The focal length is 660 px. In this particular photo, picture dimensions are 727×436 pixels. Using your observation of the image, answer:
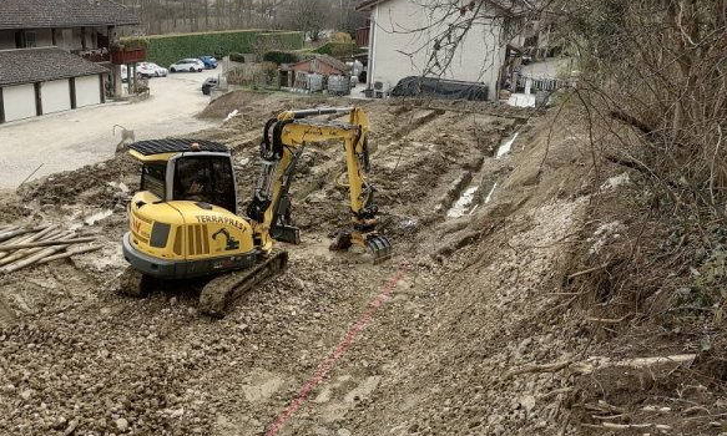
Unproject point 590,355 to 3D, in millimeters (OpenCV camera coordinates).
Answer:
(2148, 1308, 6381)

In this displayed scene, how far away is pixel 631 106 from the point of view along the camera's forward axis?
23.9 ft

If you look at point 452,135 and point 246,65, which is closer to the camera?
point 452,135

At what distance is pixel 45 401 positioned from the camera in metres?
8.06

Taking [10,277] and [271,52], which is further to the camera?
[271,52]

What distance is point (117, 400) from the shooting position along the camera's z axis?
26.6 feet

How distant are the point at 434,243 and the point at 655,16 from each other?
763cm

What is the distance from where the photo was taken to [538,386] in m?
6.68

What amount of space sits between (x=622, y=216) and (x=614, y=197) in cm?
101

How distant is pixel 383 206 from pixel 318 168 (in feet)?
11.9

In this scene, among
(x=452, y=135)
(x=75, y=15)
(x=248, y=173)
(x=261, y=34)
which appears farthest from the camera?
(x=261, y=34)

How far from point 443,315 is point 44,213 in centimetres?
1068

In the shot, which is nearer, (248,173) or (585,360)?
(585,360)

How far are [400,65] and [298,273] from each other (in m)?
24.4

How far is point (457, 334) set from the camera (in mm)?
9347

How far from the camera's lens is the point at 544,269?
32.0 ft

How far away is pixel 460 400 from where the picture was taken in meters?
7.32

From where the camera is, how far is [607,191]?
1082cm

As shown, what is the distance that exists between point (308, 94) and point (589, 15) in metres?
27.7

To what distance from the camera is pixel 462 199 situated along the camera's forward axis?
18.4m

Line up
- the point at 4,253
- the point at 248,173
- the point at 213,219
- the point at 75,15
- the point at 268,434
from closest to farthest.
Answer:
1. the point at 268,434
2. the point at 213,219
3. the point at 4,253
4. the point at 248,173
5. the point at 75,15

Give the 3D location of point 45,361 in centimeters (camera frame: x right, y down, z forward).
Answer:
(-443, 201, 893)

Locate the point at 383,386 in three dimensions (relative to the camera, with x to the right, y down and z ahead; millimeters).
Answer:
(260, 2253, 8798)
